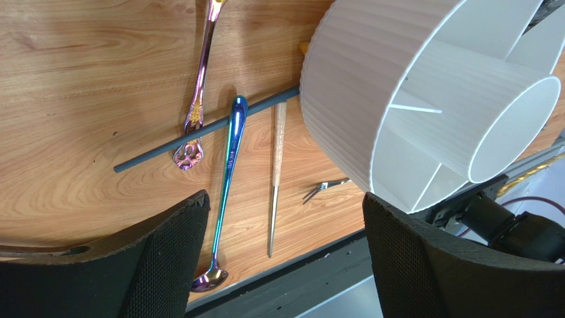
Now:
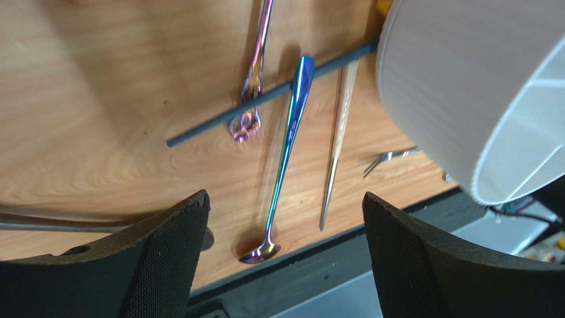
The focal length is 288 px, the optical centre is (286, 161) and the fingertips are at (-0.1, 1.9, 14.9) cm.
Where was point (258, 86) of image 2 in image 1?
[200, 120]
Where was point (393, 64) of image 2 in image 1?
[310, 97]
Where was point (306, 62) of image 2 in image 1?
[240, 102]
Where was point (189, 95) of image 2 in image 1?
[137, 127]
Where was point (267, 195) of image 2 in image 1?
[213, 222]
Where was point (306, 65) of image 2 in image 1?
[240, 103]
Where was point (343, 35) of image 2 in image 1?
[273, 81]
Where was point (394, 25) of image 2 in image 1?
[307, 66]
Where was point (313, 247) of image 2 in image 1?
[263, 277]
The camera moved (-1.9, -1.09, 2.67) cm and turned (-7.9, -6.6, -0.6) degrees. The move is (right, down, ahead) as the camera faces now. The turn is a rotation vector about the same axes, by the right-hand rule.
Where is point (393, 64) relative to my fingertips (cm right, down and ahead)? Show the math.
In image 1: (310, 97)
Lens distortion: small
With the camera's turn undone = (310, 97) rotated by (7.9, 6.6, 0.6) degrees = (347, 53)
Parallax in x = 347 - 393 = -46 px
Pixels from centre = 347 - 286 = 61 px
Depth = (focal length · move right - pixels from centre · move ahead) / parallax = (288 · (-1.9) - 61 · 2.67) / (-46) = (-547.2 - 162.87) / (-46) = -710.07 / (-46) = 15.4 cm
Right of the camera = (x - centre x) · depth / focal length = (393 - 286) · 15.4 / 288 = 5.7 cm
Down from the camera = (y - centre y) · depth / focal length = (64 - 161) · 15.4 / 288 = -5.2 cm
From the fingertips = (right, down, depth) - fingertips = (5.7, -5.2, 15.4) - (-0.1, 1.9, 14.9) = (5.8, -7.1, 0.5) cm
Is that point where the fingertips would close? no
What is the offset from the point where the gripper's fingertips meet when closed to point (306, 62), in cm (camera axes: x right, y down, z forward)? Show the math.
In image 1: (240, 102)
Lens distortion: small
With the camera's turn undone = (240, 102) rotated by (7.9, 6.6, 0.6) degrees = (273, 60)
Parallax in x = 273 - 306 = -33 px
Pixels from centre = 273 - 286 = -13 px
Depth = (focal length · move right - pixels from centre · move ahead) / parallax = (288 · (-1.9) - (-13) · 2.67) / (-33) = (-547.2 - (-34.71)) / (-33) = -512.49 / (-33) = 15.5 cm
Right of the camera = (x - centre x) · depth / focal length = (306 - 286) · 15.5 / 288 = 1.1 cm
Down from the camera = (y - centre y) · depth / focal length = (62 - 161) · 15.5 / 288 = -5.3 cm
From the fingertips = (right, down, depth) - fingertips = (1.1, -5.3, 15.5) - (-0.1, 1.9, 14.9) = (1.2, -7.2, 0.6) cm
Is that point where the fingertips would close? no
